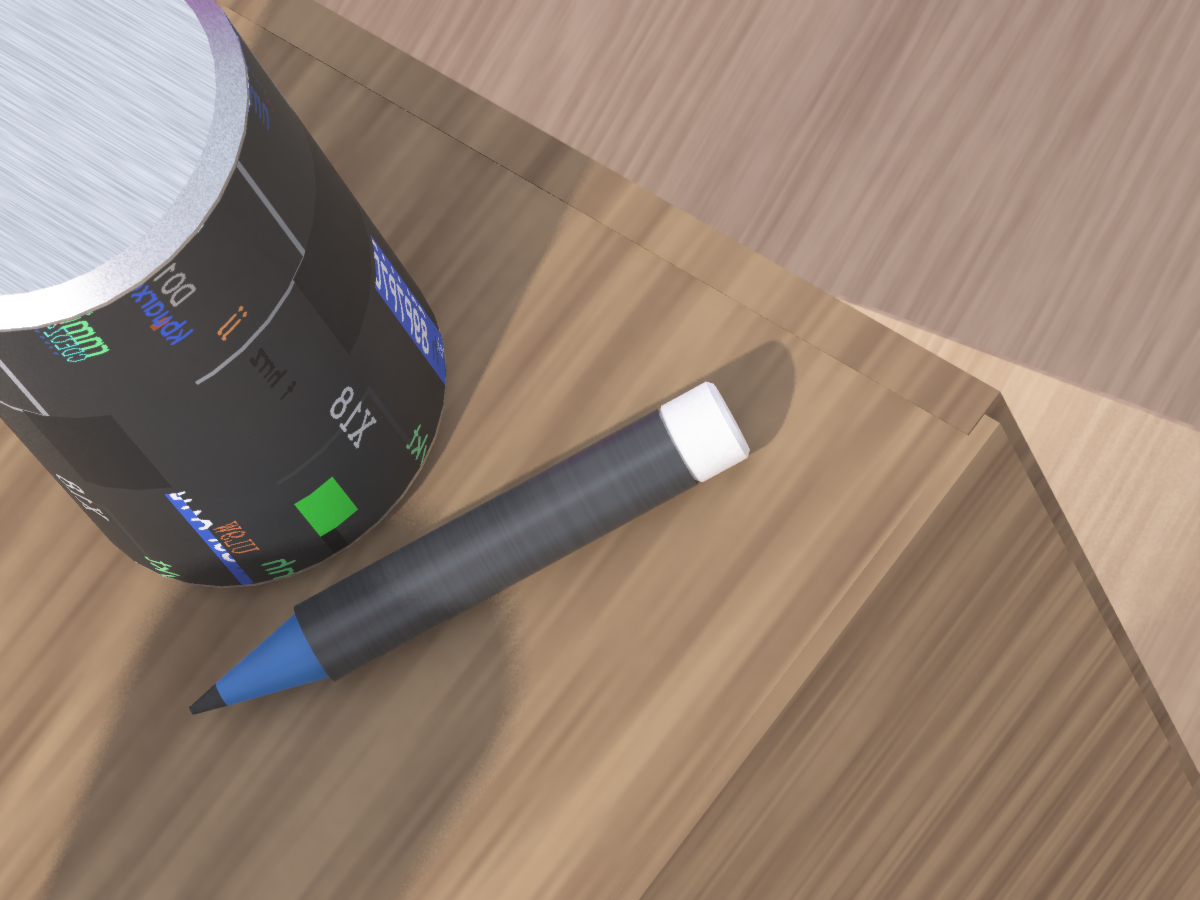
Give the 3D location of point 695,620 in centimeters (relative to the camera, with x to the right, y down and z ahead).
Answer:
(1.7, 3.0, 90.5)

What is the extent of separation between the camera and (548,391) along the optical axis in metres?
0.936

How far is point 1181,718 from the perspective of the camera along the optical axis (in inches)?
55.23

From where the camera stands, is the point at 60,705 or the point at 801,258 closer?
the point at 60,705

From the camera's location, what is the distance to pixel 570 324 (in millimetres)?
941

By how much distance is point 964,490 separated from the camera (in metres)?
0.906

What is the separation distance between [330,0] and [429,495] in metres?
1.692

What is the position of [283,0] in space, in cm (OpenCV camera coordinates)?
(-6.2, -8.8, 99.5)

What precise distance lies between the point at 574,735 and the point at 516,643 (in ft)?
0.074

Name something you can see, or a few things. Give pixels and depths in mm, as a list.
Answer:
- marker [491,547]: 908 mm

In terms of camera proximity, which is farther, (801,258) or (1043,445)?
(801,258)

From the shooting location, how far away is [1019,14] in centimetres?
247.4

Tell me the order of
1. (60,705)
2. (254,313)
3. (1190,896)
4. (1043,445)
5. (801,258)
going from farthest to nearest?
(801,258), (1043,445), (1190,896), (60,705), (254,313)

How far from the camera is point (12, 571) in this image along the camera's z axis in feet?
3.132

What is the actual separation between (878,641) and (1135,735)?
120mm

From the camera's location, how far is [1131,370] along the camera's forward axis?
236.7 cm

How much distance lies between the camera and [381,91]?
38.50 inches

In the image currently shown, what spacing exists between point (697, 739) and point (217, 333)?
0.112 m
